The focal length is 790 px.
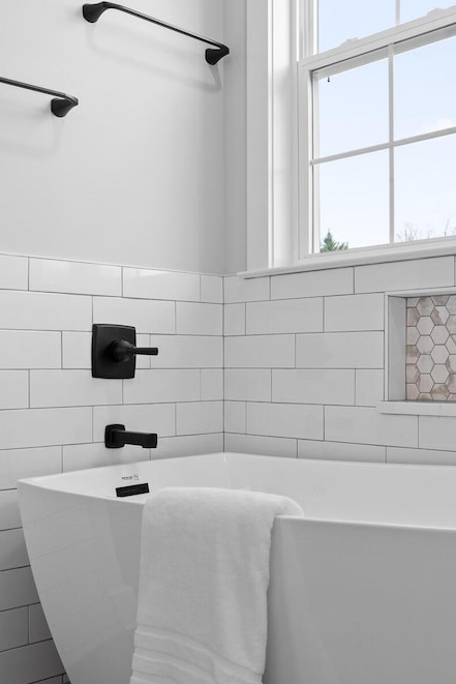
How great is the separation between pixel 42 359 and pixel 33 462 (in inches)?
11.7

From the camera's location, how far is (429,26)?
2.47 metres

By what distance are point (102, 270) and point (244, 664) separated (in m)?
1.39

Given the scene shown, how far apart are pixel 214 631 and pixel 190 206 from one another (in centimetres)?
168

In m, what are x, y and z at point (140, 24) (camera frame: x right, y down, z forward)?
(-0.29, -1.03, 2.61)

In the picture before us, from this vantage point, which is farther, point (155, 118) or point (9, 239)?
point (155, 118)

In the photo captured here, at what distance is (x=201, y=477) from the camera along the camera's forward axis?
8.27 feet

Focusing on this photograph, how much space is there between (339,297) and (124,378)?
28.6 inches

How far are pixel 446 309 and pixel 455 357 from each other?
0.14m

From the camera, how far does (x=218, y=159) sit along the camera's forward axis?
114 inches

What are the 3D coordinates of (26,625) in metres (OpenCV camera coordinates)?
(-0.58, 0.81, 2.22)

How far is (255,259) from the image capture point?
2762 millimetres

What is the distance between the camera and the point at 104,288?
2449mm

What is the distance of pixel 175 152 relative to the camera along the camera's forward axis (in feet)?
8.94

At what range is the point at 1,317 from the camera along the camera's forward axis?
219 centimetres

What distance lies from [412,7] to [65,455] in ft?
5.79

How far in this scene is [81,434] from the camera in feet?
7.78

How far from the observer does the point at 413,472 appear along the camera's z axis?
2.20 meters

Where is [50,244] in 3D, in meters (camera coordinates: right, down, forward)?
(-0.52, -0.29, 2.33)
